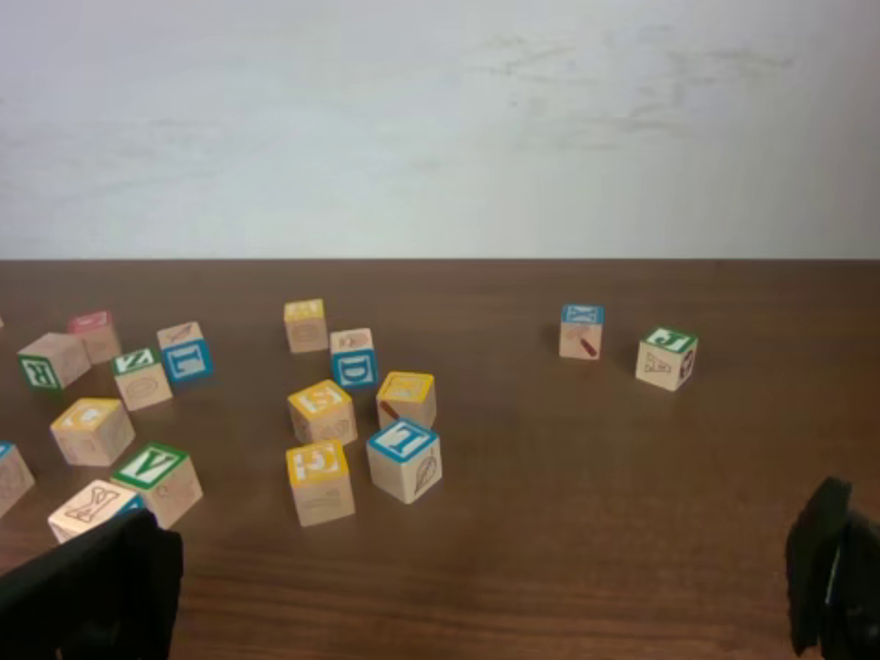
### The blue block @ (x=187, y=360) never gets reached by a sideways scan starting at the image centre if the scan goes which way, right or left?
Right

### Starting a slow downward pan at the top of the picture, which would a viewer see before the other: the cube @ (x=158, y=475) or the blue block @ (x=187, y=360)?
The blue block

